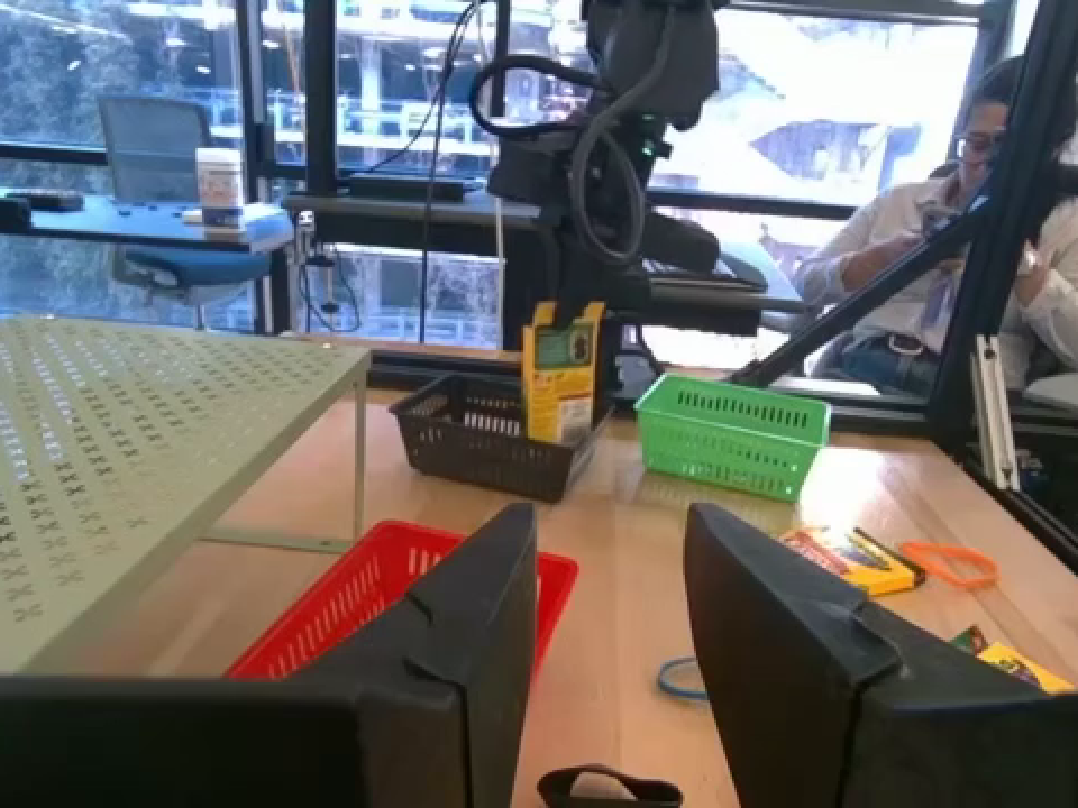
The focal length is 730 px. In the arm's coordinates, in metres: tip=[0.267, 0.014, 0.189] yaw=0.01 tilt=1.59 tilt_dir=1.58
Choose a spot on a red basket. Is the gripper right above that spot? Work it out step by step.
Red basket: at (391, 557)
Going straight down, the gripper lands: below the image
Offset right in the image: about -0.080 m
Offset up in the image: about 0.249 m
Image right, in the arm's axes = (cos(yaw), sin(yaw)) = (cos(0.01), sin(0.01)) = (1.000, 0.010)
Image up, in the arm's axes = (-sin(yaw), cos(yaw)) = (-0.010, 1.000)
Move = offset right * image right + offset up * image up = -0.080 * (1.000, 0.010) + 0.249 * (-0.010, 1.000) = (-0.082, 0.248) m
New position = tip + move = (0.267, 0.014) + (-0.082, 0.248) = (0.185, 0.262) m
Distance to move = sqrt((-0.082)^2 + 0.248^2) = 0.261 m
Lined up (within 0.02 m)? 0.261 >= 0.02, so no
